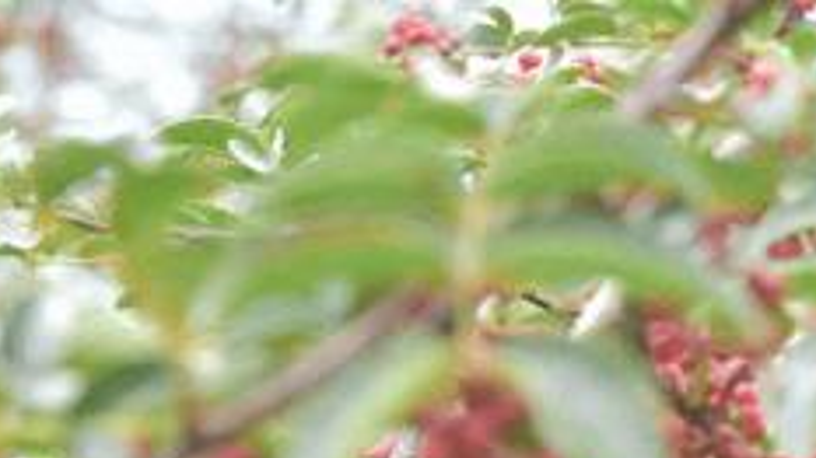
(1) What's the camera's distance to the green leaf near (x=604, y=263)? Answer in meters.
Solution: About 0.568 meters.
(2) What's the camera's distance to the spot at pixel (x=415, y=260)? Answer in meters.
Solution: About 0.568 meters.
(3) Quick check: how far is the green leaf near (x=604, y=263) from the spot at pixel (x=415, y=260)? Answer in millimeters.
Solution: About 29 millimeters.
